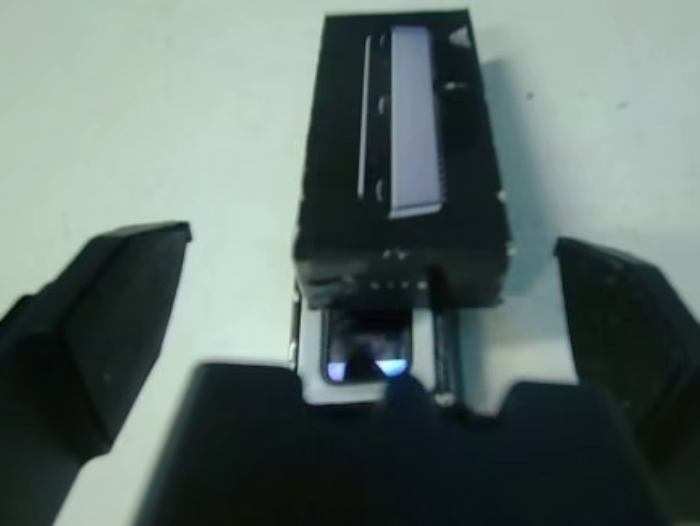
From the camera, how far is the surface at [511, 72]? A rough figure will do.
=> ~20 centimeters
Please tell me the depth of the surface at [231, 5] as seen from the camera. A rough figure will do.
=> ~31 centimeters
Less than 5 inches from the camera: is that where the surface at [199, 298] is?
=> No
